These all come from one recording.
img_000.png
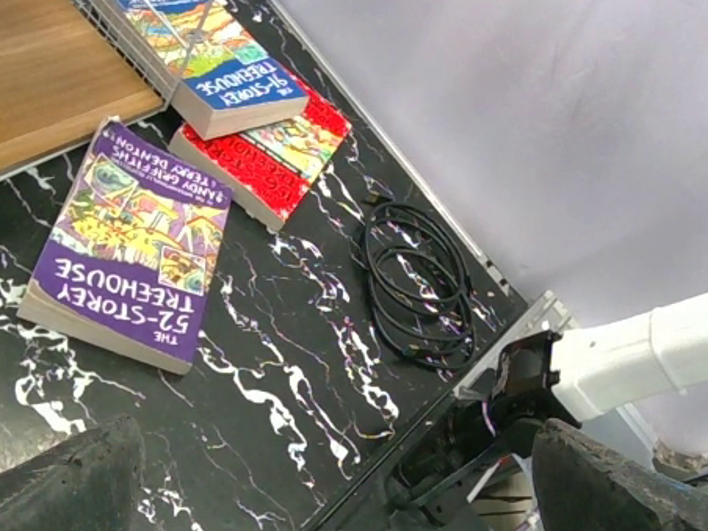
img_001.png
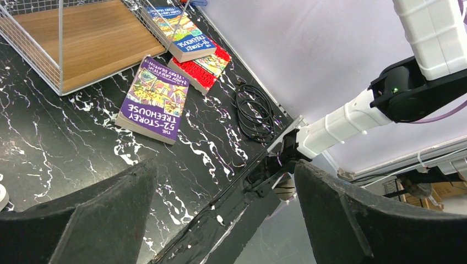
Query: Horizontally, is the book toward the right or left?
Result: left
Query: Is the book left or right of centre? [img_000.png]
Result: left
